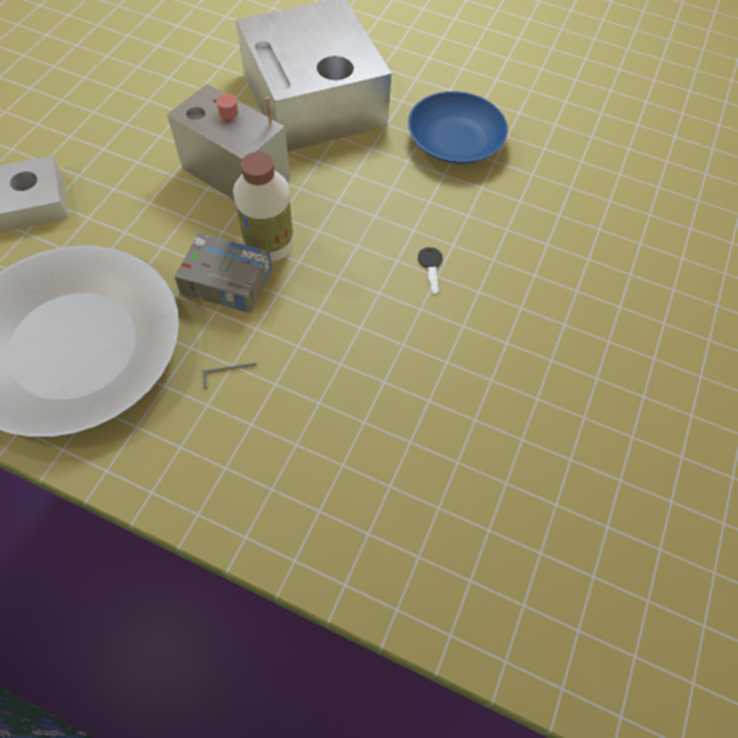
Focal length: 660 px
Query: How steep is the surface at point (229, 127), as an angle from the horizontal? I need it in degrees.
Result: 0
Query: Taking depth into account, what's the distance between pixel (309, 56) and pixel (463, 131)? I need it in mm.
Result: 199
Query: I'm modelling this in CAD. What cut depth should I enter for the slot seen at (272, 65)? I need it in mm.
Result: 7
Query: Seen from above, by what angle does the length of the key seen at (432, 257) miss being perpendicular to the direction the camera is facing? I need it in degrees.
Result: 72
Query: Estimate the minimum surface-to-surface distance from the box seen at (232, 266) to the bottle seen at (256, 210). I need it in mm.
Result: 6
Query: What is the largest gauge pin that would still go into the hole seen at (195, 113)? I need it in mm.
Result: 20
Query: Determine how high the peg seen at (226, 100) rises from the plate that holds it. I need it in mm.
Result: 15
